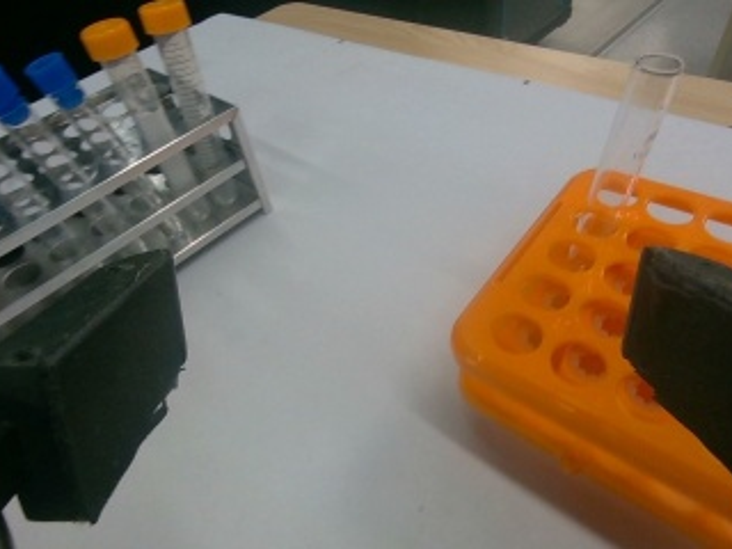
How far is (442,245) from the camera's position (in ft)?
0.915

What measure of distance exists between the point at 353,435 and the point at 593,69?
38.6 cm

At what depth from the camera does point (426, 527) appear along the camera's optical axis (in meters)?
0.181

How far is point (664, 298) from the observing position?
82 millimetres

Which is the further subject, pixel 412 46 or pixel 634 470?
pixel 412 46

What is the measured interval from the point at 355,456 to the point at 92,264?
0.163m

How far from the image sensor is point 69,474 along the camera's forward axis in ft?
0.201

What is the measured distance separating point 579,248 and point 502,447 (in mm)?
86

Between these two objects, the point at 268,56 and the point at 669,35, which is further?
the point at 669,35

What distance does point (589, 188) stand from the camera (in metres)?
0.223

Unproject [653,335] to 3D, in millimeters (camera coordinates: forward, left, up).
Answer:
(86, -50, -11)

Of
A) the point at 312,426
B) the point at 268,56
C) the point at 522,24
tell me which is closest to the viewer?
the point at 312,426

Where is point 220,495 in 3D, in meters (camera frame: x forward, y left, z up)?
(0.200, 0.058, -0.089)

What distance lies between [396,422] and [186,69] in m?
0.201

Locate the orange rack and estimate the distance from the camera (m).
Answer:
(573, 344), 0.170 m

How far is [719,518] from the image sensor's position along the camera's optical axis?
0.144m

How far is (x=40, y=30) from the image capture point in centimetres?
74.7

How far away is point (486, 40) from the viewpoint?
0.497 metres
